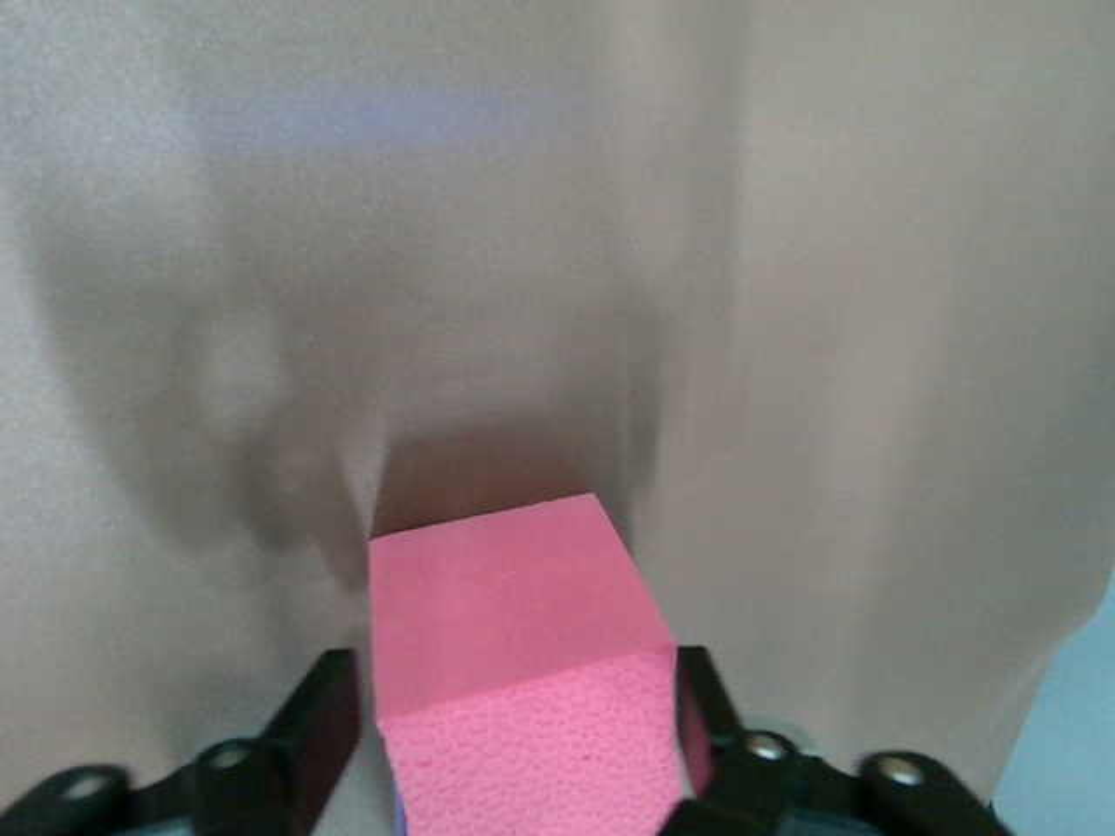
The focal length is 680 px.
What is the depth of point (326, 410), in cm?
15.1
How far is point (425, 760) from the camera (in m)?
0.121
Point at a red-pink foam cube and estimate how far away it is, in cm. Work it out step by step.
Location: (525, 652)
Edge pixels: (373, 675), (672, 663)
Size in the image = √((672 - 373)² + (675 - 663)²) = 299 px
Actual size ≈ 5.8 cm
Depth = focal length · actual size / size in the image = 680 · 5.8 / 299 = 13.2 cm
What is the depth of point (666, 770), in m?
0.143
